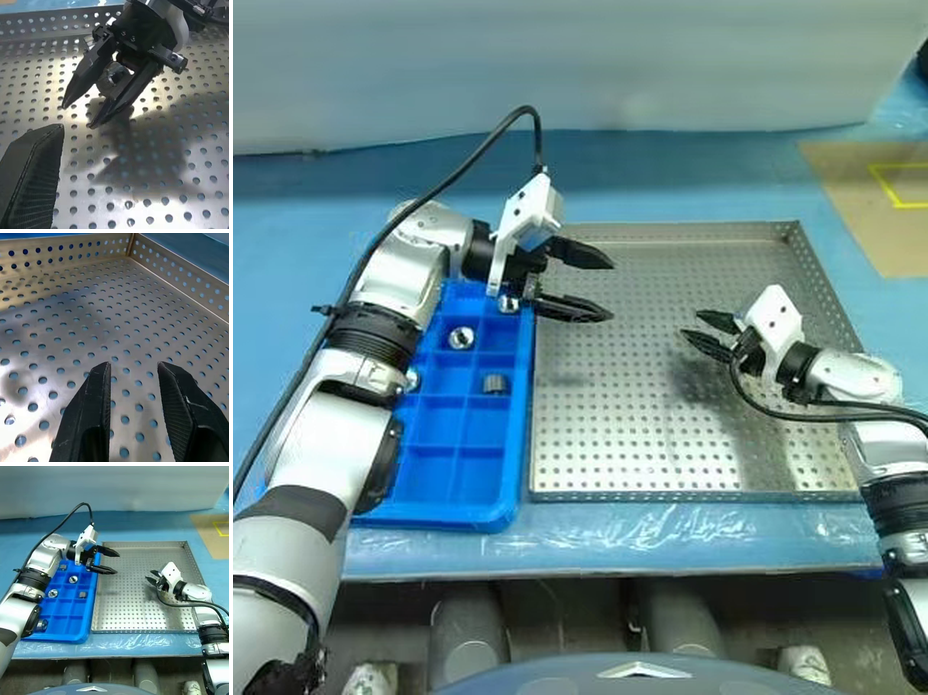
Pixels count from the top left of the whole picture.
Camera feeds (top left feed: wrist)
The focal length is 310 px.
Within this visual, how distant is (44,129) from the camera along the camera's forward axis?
3.67 inches

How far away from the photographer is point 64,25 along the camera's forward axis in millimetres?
412

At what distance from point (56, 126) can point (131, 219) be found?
159mm

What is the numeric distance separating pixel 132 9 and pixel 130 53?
3.8cm

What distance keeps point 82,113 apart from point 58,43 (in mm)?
138

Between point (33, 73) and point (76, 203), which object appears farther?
point (33, 73)

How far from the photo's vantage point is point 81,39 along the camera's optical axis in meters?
0.41

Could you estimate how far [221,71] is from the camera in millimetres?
350

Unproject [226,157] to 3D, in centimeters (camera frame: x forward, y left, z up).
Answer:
(26.4, -9.7, -3.8)

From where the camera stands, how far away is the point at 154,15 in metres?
0.23

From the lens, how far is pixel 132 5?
0.24m

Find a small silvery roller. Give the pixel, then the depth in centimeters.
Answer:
(117, 76), 26.8 centimeters

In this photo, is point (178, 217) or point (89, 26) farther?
point (89, 26)

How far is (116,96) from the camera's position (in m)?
0.26

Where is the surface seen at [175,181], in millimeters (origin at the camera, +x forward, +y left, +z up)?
(252, -50, -55)

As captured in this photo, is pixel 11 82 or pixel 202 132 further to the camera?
pixel 11 82

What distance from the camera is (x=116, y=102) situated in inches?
10.23
